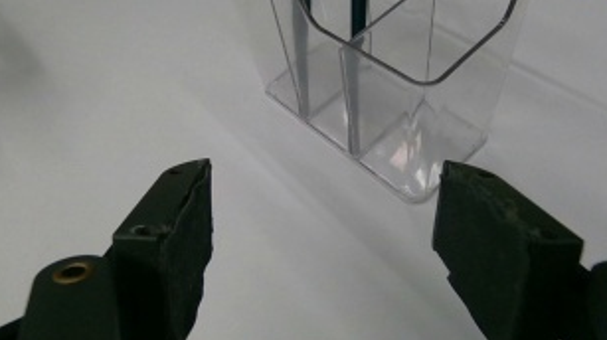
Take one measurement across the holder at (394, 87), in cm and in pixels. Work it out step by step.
True size ≈ 13.2 cm
Opposite edges: (237, 6), (500, 86)
Size in the image = √((500 - 237)² + (86 - 6)²) = 275 px
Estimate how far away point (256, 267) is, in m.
0.215
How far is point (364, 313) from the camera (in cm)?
19.1
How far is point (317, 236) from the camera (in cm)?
21.7
